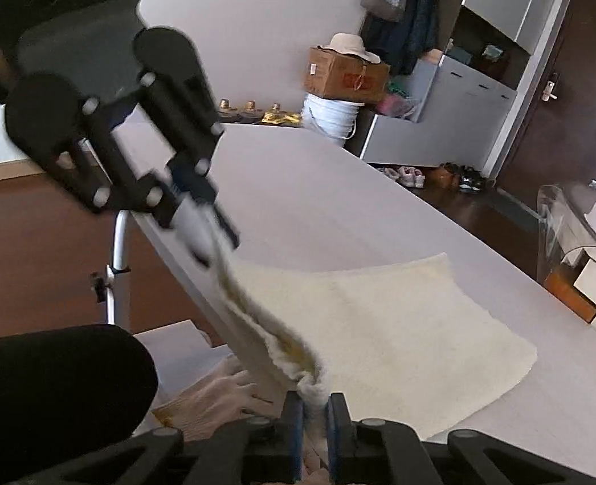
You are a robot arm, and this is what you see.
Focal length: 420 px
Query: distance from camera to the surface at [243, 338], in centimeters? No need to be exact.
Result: The depth is 24 cm.
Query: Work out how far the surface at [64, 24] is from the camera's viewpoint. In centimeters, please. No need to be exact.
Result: 19 cm or so.
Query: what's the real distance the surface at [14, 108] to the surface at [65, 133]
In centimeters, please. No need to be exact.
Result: About 3 cm, straight-line.
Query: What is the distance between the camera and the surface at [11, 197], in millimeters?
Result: 1484 mm or so.
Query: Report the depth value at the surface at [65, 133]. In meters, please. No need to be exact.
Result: I'd estimate 0.19 m.
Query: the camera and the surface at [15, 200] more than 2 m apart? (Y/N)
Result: N.
